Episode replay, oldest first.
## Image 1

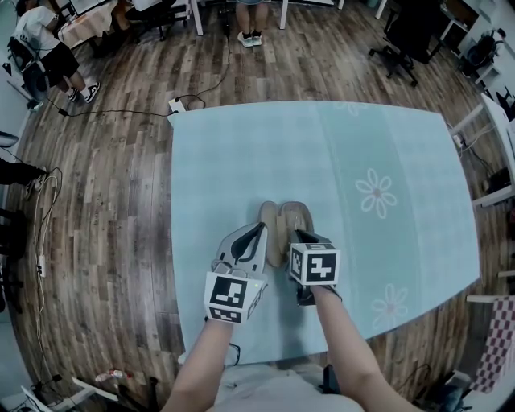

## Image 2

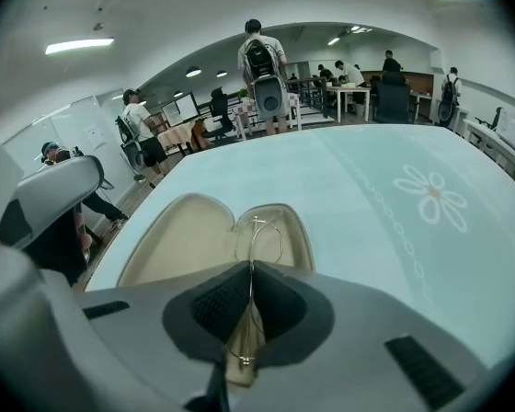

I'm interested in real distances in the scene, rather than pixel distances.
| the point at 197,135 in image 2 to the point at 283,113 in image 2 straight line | 6 ft |
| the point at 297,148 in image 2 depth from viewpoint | 1 ft |
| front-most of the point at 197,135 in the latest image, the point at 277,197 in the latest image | the point at 277,197 in the latest image |
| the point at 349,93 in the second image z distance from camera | 9 ft |
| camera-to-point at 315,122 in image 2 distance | 8 ft |
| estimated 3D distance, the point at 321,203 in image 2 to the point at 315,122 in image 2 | 10 ft |
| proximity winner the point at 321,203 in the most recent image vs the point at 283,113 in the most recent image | the point at 321,203 in the most recent image |
